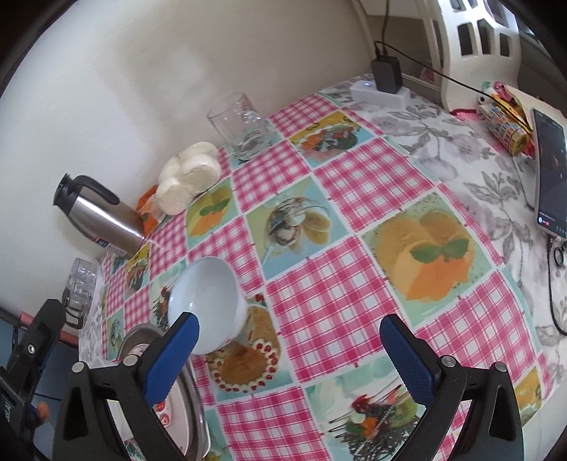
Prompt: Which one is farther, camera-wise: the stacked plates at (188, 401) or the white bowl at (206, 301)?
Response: I'd go with the white bowl.

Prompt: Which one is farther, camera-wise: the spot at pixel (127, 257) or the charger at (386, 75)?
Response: I'd go with the spot at pixel (127, 257).

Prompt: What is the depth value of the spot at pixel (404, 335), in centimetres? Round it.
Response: It's about 8 cm away.

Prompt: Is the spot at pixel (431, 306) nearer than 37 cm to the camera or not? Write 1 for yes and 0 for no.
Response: 1

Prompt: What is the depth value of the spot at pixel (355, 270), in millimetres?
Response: I'd say 221 mm.

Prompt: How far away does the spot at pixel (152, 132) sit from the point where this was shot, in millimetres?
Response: 398 mm.

